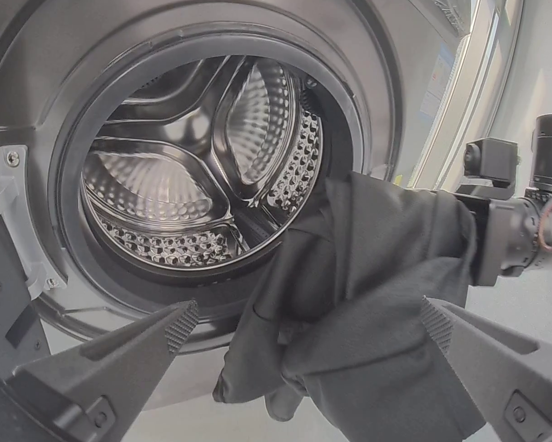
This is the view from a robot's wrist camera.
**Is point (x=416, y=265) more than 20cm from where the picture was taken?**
No.

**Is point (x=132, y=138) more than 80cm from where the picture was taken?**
No.

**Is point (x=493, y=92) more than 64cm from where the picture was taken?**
Yes.

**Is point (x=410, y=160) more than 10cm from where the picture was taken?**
Yes.

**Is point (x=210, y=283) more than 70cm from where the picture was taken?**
No.

